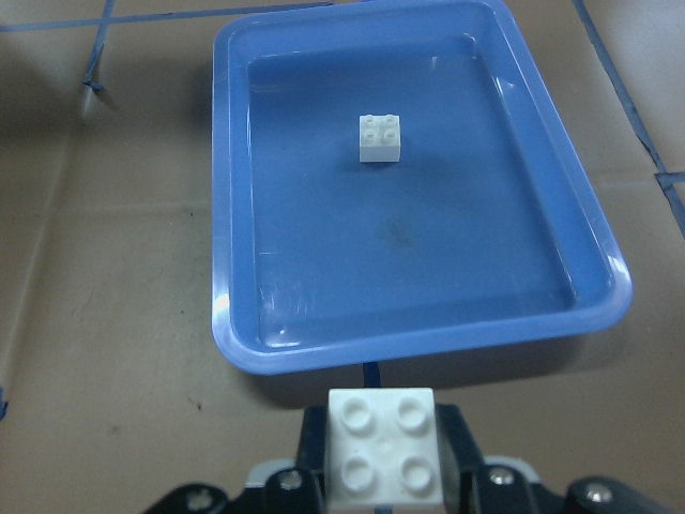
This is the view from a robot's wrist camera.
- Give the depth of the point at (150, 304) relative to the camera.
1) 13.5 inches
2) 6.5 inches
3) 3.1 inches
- 1
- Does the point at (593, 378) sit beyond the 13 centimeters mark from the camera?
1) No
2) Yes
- 2
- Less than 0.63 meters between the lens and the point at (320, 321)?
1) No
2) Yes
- 2
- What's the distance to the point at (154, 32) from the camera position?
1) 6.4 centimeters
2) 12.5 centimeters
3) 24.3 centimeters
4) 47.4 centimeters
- 4
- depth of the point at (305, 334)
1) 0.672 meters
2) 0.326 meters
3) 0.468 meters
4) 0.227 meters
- 2
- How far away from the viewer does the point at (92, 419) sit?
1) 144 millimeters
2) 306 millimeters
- 2
